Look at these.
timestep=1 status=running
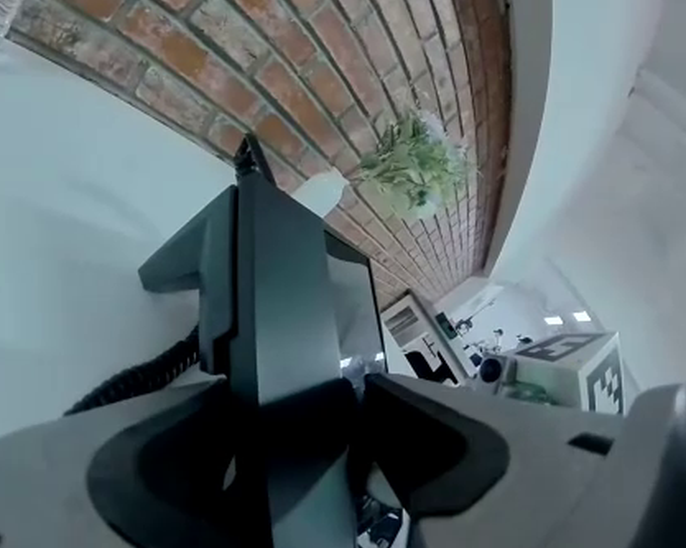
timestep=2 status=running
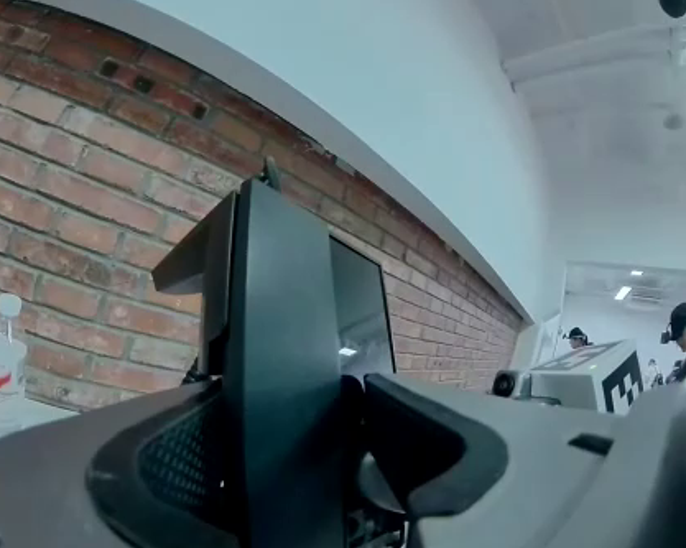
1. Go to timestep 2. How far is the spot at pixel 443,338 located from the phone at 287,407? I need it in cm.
114.8
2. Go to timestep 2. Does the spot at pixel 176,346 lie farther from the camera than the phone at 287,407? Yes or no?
Yes.
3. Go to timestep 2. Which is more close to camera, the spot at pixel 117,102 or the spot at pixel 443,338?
spot at pixel 117,102
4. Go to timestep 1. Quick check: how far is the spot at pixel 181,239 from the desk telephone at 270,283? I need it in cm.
5.7
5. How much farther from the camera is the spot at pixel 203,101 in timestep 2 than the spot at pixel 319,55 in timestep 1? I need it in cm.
6.2
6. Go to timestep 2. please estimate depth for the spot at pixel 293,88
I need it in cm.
35.3
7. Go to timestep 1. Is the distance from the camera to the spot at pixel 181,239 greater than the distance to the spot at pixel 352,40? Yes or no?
No.
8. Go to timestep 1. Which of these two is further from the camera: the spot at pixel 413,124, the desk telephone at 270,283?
spot at pixel 413,124
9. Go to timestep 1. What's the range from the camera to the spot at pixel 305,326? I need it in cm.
10.2
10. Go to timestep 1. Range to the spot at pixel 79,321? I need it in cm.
7.8
